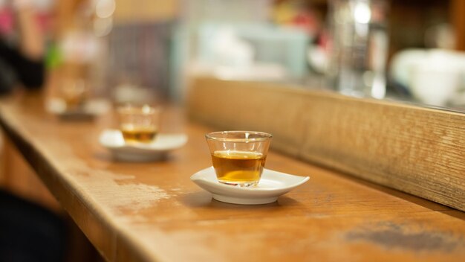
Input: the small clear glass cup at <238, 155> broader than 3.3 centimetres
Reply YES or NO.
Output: YES
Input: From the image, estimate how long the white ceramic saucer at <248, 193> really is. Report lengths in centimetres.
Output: I'd put the white ceramic saucer at <248, 193> at 11.3 centimetres.
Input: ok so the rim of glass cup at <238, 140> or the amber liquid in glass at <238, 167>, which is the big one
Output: The rim of glass cup, by longest dimension.
